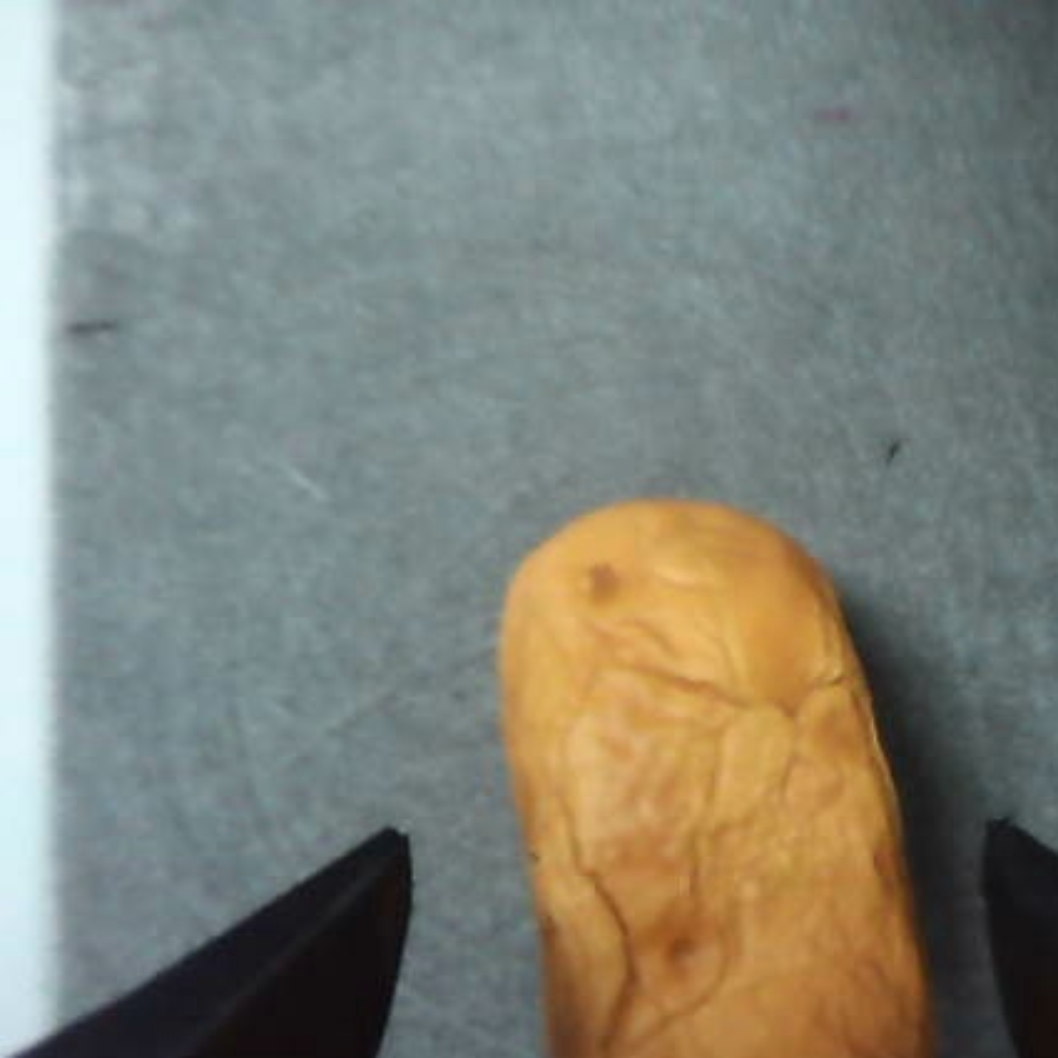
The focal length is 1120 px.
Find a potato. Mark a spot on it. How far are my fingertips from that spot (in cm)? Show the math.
Where the fingertips would meet: pixel (703, 863), depth ≈ 12.3 cm
Potato: pixel (738, 989), depth ≈ 12.1 cm
Forward = object depth − fingertip depth = 12.1 − 12.3 = -0.2 cm
Right of the fingertips ≈ 0.4 cm
Down from the fingertips ≈ 1.3 cm
Straight-line distance = √(forward² + right² + down²) = √((-0.2)² + 0.4² + 1.3²) = 1.4 cm
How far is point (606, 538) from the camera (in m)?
0.14
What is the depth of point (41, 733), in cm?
18.3
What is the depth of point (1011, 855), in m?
0.11
